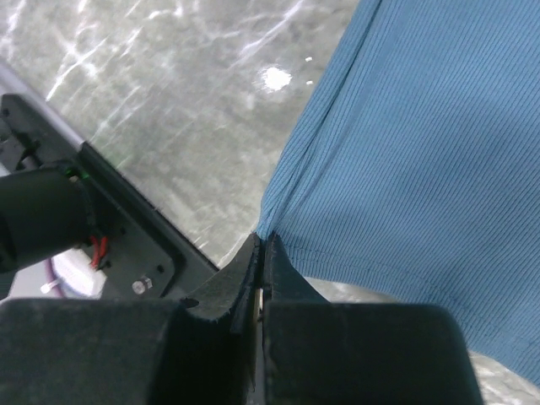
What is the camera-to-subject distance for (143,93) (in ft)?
0.680

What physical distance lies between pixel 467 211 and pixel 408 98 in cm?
5.5

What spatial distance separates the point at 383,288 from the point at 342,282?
21 mm

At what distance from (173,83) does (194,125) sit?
0.090 ft

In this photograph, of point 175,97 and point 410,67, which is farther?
point 175,97

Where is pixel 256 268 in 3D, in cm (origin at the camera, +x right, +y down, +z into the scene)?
(-0.6, 2.1, 10.3)

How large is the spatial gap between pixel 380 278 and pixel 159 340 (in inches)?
5.92

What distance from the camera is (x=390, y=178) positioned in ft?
0.487

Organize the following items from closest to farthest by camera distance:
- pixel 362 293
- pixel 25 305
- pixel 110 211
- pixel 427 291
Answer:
pixel 25 305, pixel 427 291, pixel 362 293, pixel 110 211

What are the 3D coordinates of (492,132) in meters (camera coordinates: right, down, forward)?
(0.086, -0.027, 0.131)

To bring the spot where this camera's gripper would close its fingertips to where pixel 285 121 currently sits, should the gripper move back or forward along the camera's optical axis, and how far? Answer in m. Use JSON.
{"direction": "forward", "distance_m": 0.022}

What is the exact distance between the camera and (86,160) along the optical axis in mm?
248

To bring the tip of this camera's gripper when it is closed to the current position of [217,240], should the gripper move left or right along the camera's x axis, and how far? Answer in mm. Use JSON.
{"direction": "left", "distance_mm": 33}

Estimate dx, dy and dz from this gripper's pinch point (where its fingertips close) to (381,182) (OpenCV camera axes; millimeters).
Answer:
(53, -27, 0)

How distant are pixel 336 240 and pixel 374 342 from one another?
0.132 metres

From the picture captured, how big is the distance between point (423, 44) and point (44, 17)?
248 millimetres

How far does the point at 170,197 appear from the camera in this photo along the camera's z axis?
0.223 meters

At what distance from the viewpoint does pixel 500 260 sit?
0.142 metres

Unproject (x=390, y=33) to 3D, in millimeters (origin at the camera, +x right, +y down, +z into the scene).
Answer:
(46, -69, 135)

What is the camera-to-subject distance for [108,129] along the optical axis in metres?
0.231

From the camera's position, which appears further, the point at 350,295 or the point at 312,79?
the point at 350,295

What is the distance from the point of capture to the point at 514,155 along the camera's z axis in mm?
130

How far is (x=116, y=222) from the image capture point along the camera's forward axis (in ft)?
0.786

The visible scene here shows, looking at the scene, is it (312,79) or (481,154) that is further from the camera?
(312,79)

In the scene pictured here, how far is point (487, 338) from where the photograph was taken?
0.153 meters

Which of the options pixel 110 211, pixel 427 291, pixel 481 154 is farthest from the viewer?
pixel 110 211

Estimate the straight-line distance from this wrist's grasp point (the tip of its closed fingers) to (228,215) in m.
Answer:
0.062
